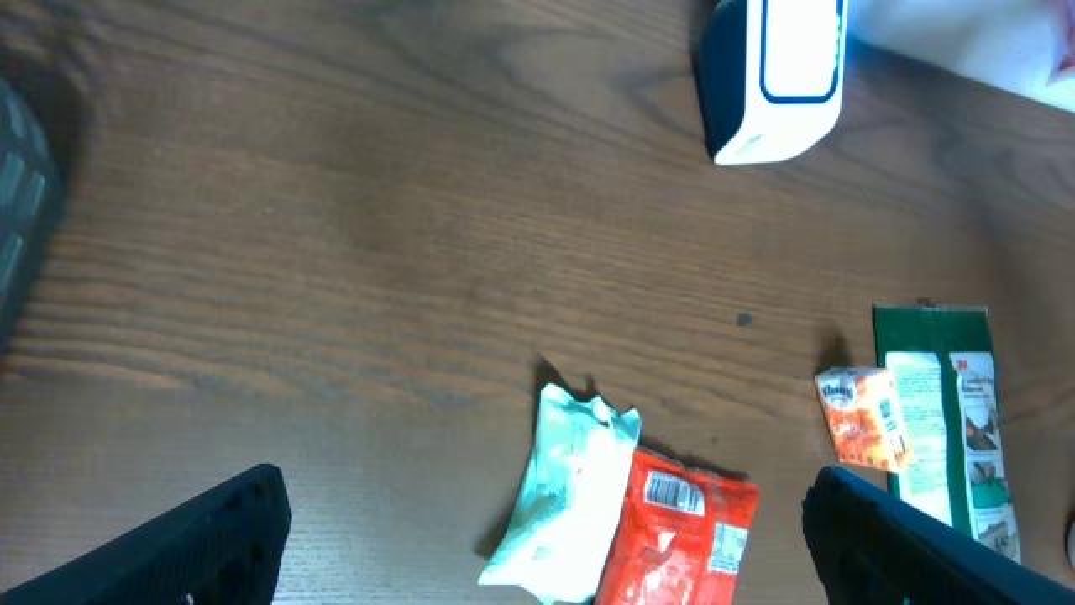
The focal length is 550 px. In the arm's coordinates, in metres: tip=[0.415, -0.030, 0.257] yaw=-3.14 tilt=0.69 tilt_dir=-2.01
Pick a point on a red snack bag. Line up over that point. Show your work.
Red snack bag: pixel (689, 506)
Where the gripper would land: (400, 418)
Error right in the image ≈ 0.189 m
Error up in the image ≈ -0.058 m
Image right, in the arm's axes = (cos(yaw), sin(yaw)) = (cos(-3.14), sin(-3.14)) = (-1.000, -0.002)
Image up, in the arm's axes = (-sin(yaw), cos(yaw)) = (0.002, -1.000)
Move = error right × image right + error up × image up = 0.189 × (-1.000, -0.002) + (-0.058) × (0.002, -1.000) = (-0.189, 0.058) m
Goal = tip + move = (0.415, -0.030) + (-0.189, 0.058) = (0.226, 0.028) m
Distance to move = √((-0.189)² + 0.058²) = 0.198 m
Lined up already (within 0.02 m)? 0.198 ≥ 0.02, so no
